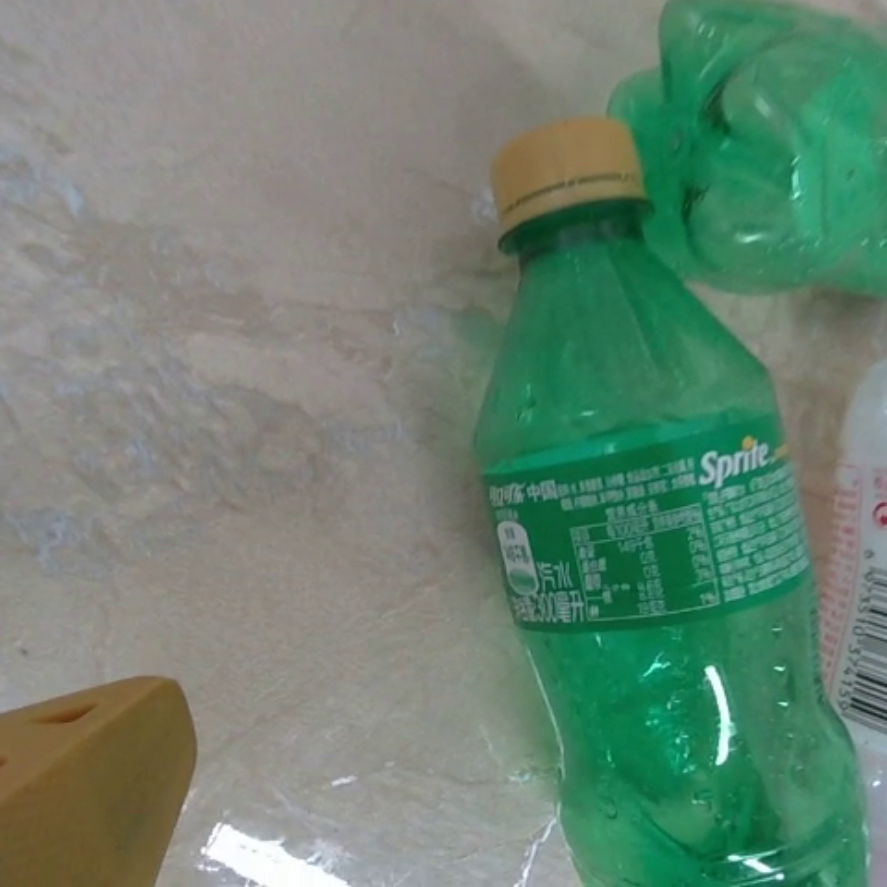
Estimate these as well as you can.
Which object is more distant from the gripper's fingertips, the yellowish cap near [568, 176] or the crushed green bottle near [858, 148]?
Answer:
The crushed green bottle
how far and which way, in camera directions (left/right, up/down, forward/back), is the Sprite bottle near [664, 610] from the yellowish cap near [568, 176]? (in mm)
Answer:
Right: 16 mm, down: 78 mm, back: 9 mm
